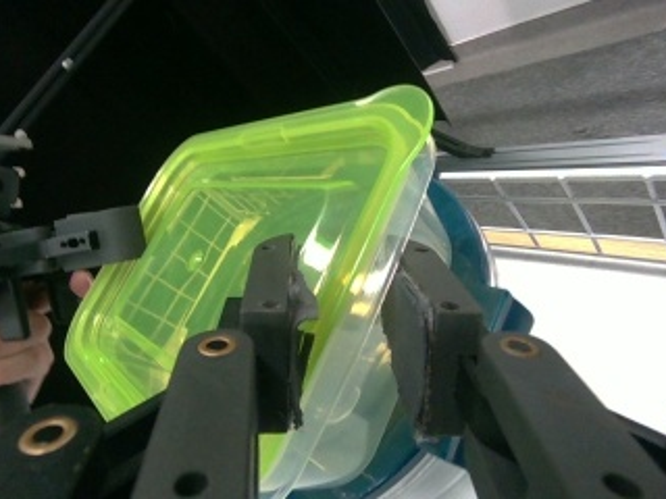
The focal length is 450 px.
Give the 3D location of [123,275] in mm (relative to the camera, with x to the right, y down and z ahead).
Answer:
(-128, 16, 269)

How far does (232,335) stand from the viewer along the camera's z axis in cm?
7.7

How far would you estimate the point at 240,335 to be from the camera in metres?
0.077

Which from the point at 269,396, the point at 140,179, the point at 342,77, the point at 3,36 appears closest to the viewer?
the point at 269,396

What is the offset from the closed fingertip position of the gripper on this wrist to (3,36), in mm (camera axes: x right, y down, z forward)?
(-708, -464, 803)

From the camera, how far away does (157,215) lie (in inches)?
10.60

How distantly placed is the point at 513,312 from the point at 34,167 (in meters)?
1.125

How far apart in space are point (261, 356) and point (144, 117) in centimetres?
123.5

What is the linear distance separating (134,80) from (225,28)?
0.327m

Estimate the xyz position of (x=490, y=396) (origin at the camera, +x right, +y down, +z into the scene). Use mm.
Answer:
(24, 22, 71)

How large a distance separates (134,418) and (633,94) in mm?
1595

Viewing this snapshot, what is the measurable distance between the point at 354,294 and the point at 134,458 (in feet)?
0.199

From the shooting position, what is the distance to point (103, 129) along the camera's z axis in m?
1.078

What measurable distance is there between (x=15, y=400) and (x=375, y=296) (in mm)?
233

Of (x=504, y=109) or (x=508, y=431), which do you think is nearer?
(x=508, y=431)

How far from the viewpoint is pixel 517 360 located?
7.2 centimetres

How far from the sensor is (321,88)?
1482mm

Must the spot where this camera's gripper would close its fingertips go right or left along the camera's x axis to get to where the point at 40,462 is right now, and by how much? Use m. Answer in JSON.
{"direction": "left", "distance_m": 0.037}

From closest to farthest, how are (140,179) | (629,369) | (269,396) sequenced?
(269,396) < (629,369) < (140,179)

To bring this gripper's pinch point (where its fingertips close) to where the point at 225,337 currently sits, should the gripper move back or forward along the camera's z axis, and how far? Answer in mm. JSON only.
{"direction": "back", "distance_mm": 36}

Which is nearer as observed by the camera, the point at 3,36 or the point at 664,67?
the point at 3,36

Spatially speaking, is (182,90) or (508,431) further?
(182,90)

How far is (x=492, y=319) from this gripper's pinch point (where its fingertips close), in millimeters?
52

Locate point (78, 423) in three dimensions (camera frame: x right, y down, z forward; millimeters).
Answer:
(-35, 24, 59)

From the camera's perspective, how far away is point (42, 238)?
7.87 inches

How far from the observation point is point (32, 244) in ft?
0.635

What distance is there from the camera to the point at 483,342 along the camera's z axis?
0.254 feet
